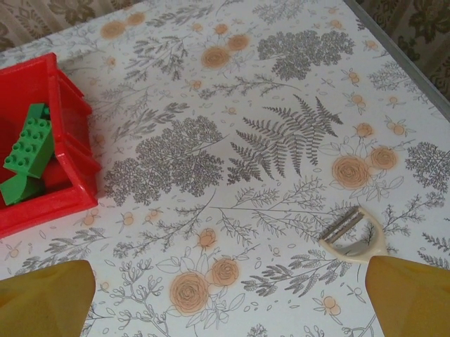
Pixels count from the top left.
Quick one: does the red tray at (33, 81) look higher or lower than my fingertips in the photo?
higher
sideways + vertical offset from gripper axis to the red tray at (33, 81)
23 centimeters left and 3 centimeters up
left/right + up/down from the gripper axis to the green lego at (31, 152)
21 centimeters left and 4 centimeters down
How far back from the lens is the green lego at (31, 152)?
29 centimeters
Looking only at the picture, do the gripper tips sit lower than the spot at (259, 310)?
no
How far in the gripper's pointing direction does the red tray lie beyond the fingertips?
27 centimeters
